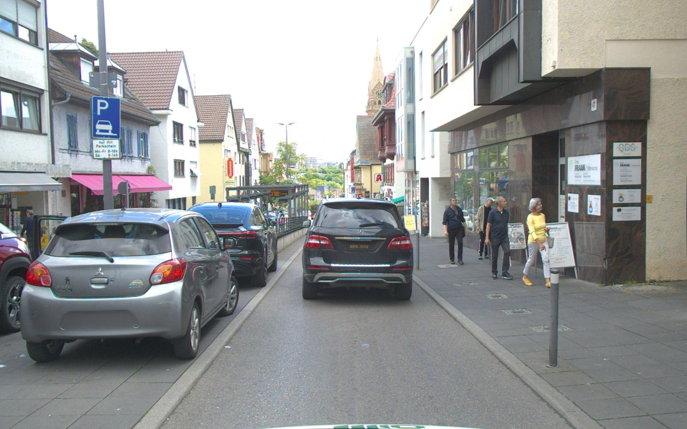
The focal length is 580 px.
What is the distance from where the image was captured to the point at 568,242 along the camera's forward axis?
11485 mm

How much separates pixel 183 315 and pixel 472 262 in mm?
11331

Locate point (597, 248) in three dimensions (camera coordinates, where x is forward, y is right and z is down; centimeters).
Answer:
(1139, 490, 70)

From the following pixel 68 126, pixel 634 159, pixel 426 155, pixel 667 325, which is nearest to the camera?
pixel 667 325

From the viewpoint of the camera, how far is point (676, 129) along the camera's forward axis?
10233mm

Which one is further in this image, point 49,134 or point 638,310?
point 49,134

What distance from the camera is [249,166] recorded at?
7708cm

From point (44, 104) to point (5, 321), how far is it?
2028cm

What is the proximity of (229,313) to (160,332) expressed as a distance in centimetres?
281

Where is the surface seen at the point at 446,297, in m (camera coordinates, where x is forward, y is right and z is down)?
(10.07, 1.70, 1.44)

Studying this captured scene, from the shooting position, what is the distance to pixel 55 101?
82.9ft

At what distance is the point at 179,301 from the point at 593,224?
29.2 ft

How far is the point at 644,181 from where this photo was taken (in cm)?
1021

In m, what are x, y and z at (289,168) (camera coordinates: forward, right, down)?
(46.18, -4.76, -3.24)

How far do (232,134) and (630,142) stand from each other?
197 feet

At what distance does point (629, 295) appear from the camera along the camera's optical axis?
9068mm

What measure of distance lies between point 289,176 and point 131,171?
1643 centimetres

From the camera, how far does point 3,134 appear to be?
2127cm

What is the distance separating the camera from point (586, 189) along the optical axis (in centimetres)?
1114

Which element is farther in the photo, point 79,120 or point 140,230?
point 79,120

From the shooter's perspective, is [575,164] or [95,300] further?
[575,164]

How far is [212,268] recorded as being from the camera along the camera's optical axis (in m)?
6.77

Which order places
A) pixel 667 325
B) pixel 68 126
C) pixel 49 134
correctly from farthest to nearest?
pixel 68 126 → pixel 49 134 → pixel 667 325
